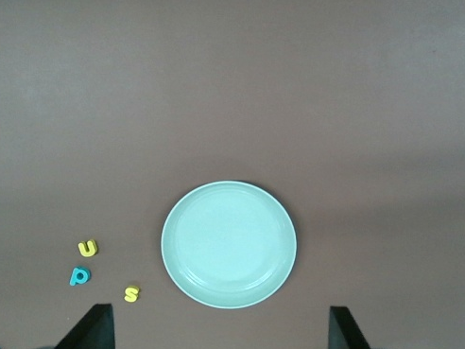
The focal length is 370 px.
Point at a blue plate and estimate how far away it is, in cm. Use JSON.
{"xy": [229, 241], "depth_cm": 55.5}
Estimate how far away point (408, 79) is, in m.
0.510
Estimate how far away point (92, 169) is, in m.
0.538
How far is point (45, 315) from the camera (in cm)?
58.8
